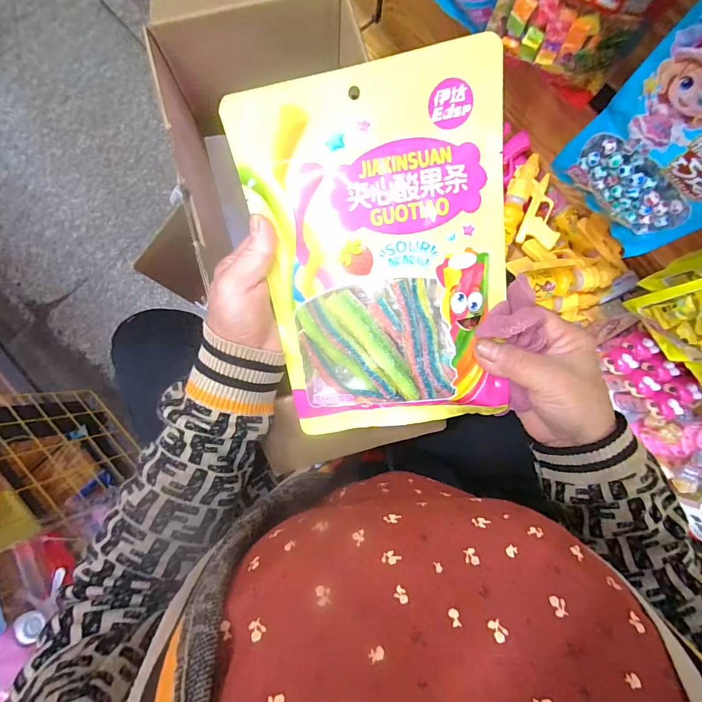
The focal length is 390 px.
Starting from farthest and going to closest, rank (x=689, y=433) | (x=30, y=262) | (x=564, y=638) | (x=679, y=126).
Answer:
(x=30, y=262), (x=689, y=433), (x=679, y=126), (x=564, y=638)

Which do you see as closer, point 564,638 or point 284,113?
point 564,638

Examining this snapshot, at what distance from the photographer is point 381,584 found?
186 millimetres

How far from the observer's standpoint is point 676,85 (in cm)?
34.2

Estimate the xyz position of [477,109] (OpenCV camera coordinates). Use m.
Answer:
(0.077, -0.147, 0.238)

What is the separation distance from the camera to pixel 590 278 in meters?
0.72

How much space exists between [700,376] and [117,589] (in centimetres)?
68.8

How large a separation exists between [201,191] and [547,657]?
437 millimetres

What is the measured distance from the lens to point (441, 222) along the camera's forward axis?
257 mm

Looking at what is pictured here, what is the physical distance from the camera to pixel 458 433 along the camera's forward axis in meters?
0.40

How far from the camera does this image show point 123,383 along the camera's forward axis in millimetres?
438

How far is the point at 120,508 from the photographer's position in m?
0.28

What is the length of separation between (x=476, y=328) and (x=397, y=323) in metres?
0.06

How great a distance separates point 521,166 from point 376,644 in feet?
2.69

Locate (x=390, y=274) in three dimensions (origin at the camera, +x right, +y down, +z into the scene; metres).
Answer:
(0.027, -0.053, 0.271)

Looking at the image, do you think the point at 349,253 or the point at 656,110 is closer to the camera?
the point at 349,253

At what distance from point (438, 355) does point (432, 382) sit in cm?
2.1

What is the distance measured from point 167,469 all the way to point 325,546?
14.5 cm

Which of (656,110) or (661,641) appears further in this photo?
(656,110)

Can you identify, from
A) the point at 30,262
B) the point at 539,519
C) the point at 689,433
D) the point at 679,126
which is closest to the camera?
the point at 539,519

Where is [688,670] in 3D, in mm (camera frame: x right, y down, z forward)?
(143, 135, 165)

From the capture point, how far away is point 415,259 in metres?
0.27

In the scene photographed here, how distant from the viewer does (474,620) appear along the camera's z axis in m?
0.17
